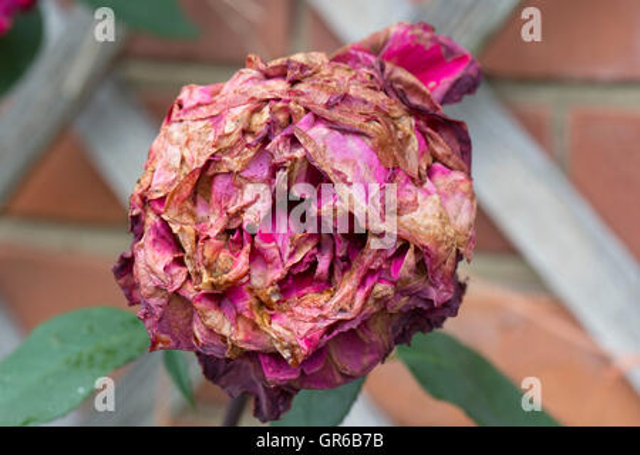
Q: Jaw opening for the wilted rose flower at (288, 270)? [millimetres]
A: Just about 103 millimetres.
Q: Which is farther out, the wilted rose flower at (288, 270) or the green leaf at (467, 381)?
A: My answer is the green leaf.
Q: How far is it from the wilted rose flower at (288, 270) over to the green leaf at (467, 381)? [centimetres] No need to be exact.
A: Roughly 12 centimetres.
